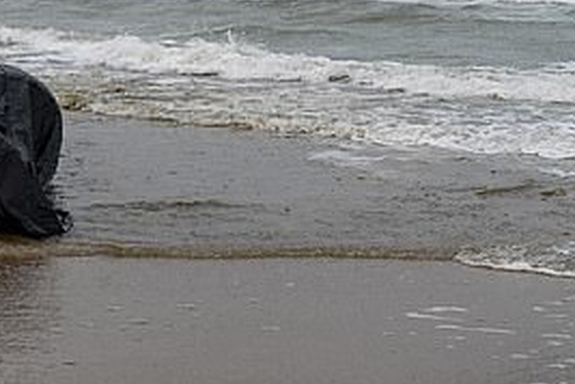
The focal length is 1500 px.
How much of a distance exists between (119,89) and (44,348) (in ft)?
38.7

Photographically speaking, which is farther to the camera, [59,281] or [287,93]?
[287,93]

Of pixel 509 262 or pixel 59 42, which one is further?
pixel 59 42

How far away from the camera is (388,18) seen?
30974mm

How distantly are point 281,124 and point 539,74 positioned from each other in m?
6.79

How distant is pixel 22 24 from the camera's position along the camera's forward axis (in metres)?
30.7

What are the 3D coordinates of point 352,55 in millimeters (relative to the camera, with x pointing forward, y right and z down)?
(23986, 1034, -2192)

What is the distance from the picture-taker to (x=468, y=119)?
1469 centimetres

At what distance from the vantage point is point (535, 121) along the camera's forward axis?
14.7 m

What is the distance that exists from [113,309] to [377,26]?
23.2 m

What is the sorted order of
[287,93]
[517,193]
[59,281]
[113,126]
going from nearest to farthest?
1. [59,281]
2. [517,193]
3. [113,126]
4. [287,93]

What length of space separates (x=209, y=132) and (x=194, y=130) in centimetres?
22

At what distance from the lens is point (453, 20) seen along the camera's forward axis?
30894mm

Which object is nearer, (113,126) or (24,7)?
(113,126)

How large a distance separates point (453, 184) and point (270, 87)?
774 centimetres

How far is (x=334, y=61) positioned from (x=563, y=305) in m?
14.7

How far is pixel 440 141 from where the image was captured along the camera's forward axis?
13001 millimetres

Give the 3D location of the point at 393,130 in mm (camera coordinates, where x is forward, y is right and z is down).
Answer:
(13598, 954, -557)

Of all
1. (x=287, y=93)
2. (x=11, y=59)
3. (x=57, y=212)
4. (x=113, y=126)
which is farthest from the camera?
(x=11, y=59)

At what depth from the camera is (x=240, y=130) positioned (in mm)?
13569

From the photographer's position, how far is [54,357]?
19.5 feet

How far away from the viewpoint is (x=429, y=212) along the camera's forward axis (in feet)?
31.5

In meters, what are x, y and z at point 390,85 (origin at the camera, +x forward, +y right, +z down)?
(18.52, 1.27, -1.32)
